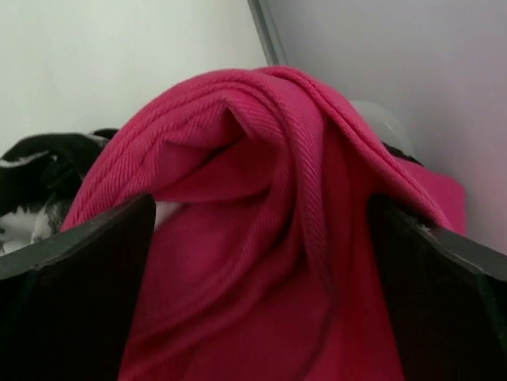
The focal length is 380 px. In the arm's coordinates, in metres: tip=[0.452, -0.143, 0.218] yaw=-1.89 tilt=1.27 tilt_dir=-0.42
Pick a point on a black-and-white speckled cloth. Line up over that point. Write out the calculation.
Black-and-white speckled cloth: at (19, 207)
Spot straight below the gripper: (260, 201)
Gap right in the image ≈ -0.099 m
Gap up in the image ≈ 0.004 m
Image right, in the arm's axes = (cos(yaw), sin(yaw)) = (cos(-1.89), sin(-1.89)) = (-0.314, -0.949)
Image up, in the arm's axes = (-sin(yaw), cos(yaw)) = (0.949, -0.314)
Move = gap right · image right + gap up · image up = -0.099 · (-0.314, -0.949) + 0.004 · (0.949, -0.314) = (0.035, 0.093) m
New position = tip + move = (0.452, -0.143) + (0.035, 0.093) = (0.487, -0.050) m
Distance to move = √(0.035² + 0.093²) = 0.099 m
Already lined up (within 0.02 m)? 0.099 ≥ 0.02, so no
